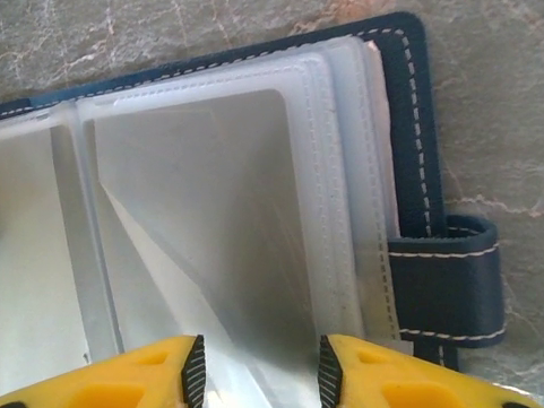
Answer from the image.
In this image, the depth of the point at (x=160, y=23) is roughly 10.4 cm.
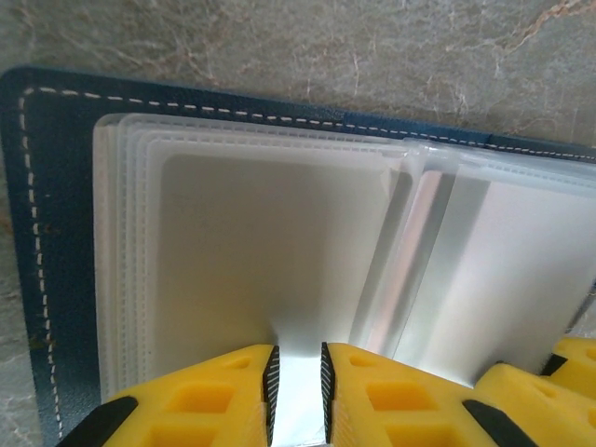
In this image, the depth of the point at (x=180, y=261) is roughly 7.6 cm.
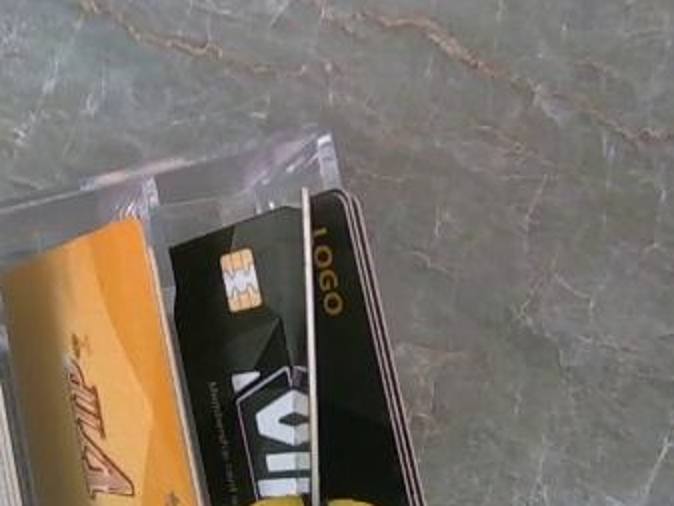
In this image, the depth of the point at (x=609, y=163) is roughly 21.1 cm.
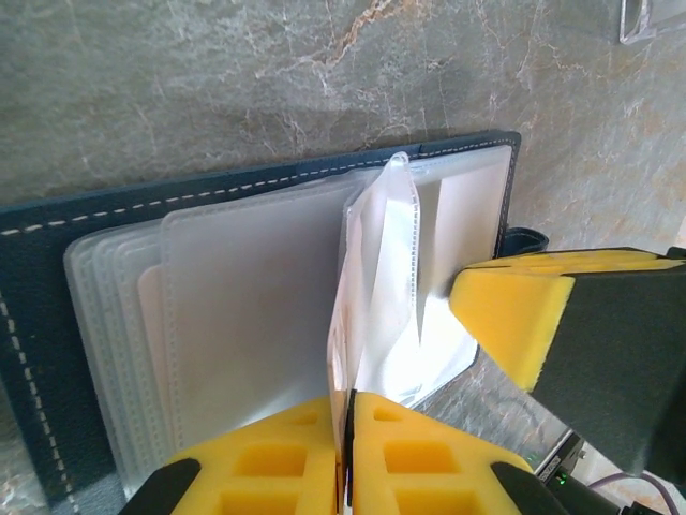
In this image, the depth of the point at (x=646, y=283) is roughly 10.6 cm.
